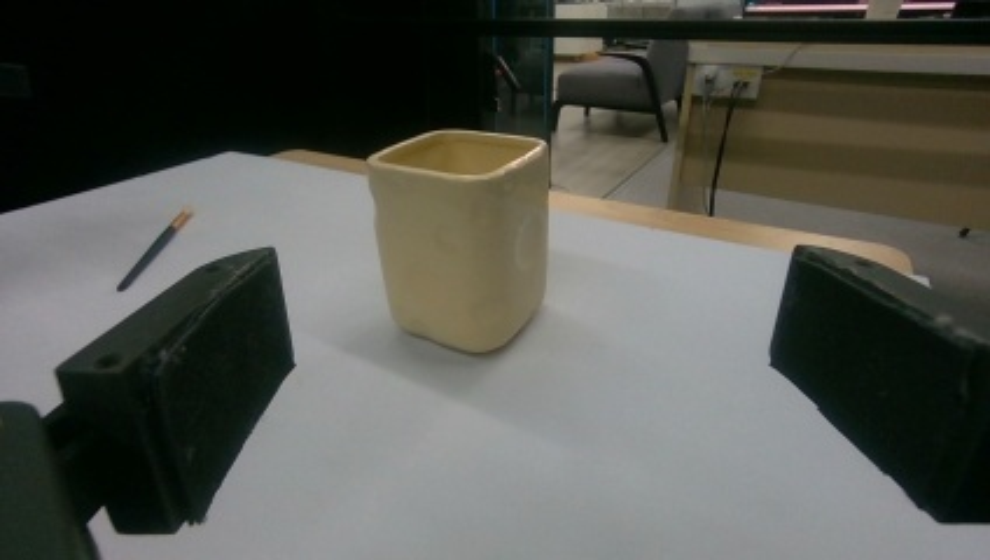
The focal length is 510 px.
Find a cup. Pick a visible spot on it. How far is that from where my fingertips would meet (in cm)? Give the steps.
Where the fingertips would meet: at (534, 309), depth ≈ 11.2 cm
Cup: at (463, 239), depth ≈ 25.7 cm
Forward = object depth - fingertip depth = 25.7 - 11.2 = 14.5 cm
Right of the fingertips ≈ -2.4 cm
Down from the fingertips ≈ -2.7 cm
Straight-line distance = √(forward² + right² + down²) = √(14.5² + (-2.4)² + (-2.7)²) = 14.9 cm
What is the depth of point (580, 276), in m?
0.38
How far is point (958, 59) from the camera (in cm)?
112.7
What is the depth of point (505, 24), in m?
1.24
